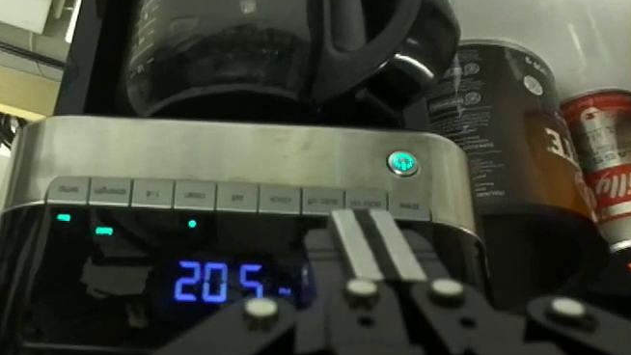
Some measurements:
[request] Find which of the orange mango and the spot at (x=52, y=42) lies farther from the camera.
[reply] orange mango not visible
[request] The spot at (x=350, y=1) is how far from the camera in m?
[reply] 0.36 m
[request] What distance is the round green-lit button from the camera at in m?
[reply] 0.28 m
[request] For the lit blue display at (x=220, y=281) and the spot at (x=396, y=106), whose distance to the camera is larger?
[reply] the spot at (x=396, y=106)
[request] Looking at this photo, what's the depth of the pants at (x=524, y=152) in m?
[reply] can't see any pants
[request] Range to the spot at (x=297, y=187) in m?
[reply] 0.26 m
